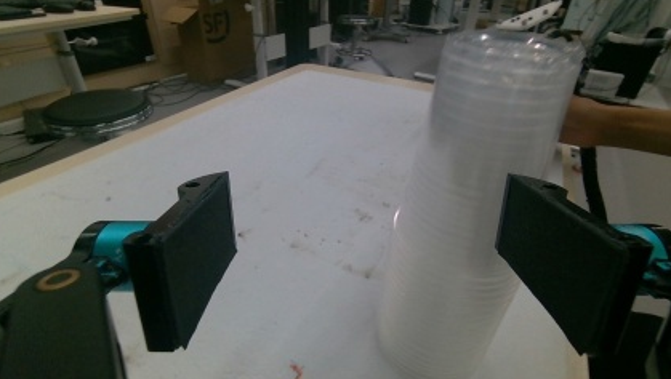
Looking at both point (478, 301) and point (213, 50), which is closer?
point (478, 301)

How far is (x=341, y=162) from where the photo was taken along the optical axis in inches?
16.86

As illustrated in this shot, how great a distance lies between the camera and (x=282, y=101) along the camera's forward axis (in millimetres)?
598

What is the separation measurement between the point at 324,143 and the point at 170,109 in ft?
6.626

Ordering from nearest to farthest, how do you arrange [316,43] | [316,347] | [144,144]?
[316,347]
[144,144]
[316,43]

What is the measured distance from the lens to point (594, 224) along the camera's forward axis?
7.2cm

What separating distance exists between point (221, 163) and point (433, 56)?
11.288ft

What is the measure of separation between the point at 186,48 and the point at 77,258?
2.798 meters

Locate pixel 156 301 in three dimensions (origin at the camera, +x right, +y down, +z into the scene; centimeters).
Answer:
(-3.5, 2.2, 6.7)

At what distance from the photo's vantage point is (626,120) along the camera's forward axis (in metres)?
0.406

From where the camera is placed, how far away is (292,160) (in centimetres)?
42.7

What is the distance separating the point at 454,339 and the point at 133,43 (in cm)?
282.5

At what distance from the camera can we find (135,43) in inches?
93.04

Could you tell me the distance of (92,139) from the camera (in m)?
1.049

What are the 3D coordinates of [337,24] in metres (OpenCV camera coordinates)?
(0.015, -1.491, 3.129)

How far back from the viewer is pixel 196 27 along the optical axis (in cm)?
230.0

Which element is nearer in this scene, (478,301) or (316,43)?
(478,301)

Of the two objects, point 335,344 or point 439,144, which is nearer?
point 439,144

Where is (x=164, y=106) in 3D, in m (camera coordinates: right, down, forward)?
(-1.087, -0.528, 2.192)

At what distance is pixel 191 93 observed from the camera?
2405 mm

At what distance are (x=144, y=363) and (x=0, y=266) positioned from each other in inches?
6.58

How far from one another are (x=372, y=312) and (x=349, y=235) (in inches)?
3.28

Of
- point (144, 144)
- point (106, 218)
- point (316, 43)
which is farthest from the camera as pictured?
point (316, 43)
